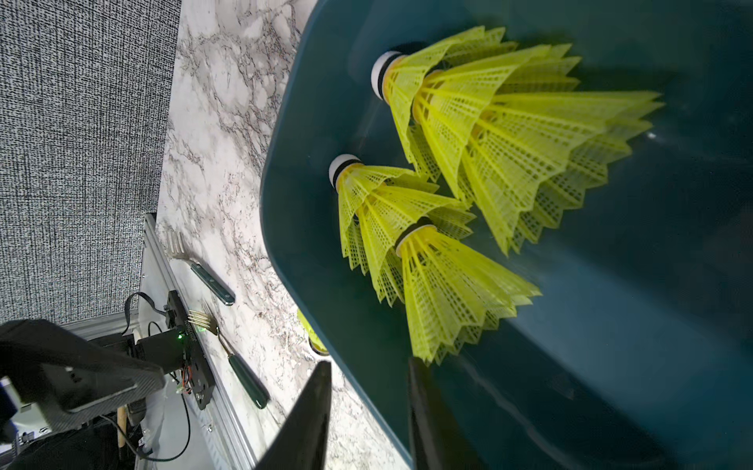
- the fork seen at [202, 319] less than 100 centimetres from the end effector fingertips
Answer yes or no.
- Yes.
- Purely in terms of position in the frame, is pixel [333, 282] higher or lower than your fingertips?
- Higher.
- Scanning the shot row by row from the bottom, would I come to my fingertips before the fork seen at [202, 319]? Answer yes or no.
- Yes.
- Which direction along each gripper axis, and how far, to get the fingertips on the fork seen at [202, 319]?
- 25.2 centimetres left, 20.5 centimetres down and 23.5 centimetres forward.
